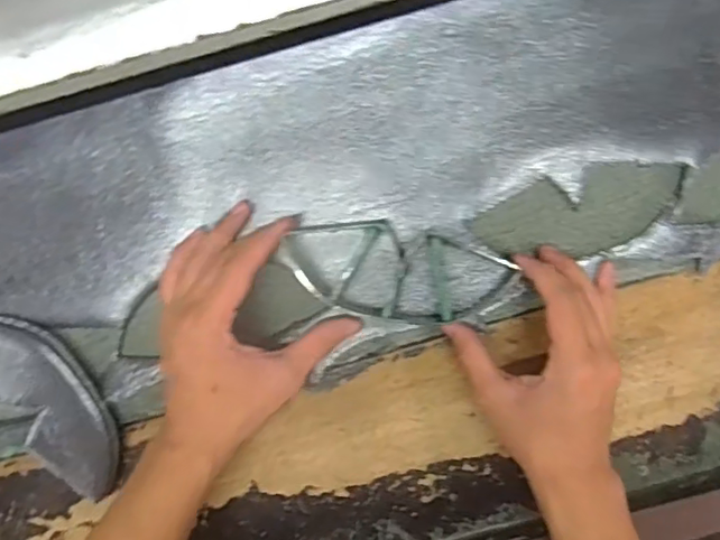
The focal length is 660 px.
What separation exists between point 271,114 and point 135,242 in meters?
0.127

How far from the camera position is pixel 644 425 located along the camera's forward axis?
0.449m

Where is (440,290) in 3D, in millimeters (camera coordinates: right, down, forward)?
(56, 14, 445)

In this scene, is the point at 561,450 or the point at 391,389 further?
the point at 391,389

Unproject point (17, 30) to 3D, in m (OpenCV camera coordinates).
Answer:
(-0.174, -0.122, 0.348)

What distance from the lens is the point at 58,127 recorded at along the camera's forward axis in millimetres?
453

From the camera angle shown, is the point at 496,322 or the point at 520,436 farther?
the point at 496,322

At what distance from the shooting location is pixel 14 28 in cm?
34.7

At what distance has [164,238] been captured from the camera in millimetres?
454

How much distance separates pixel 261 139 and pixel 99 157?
4.32 inches

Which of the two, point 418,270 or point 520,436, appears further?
point 418,270

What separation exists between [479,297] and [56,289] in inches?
11.35

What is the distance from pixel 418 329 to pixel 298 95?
0.583 feet

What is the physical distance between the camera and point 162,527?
0.390 meters

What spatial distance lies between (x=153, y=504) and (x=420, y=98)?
30.1 cm

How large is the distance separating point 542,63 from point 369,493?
1.051 ft

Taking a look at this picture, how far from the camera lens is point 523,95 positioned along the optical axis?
431mm

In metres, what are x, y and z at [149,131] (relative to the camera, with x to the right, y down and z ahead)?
(-0.138, -0.092, 0.445)

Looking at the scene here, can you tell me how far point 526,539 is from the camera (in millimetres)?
432

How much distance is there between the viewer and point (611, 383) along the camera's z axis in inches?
14.86

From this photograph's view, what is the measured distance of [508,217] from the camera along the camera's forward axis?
0.440 metres
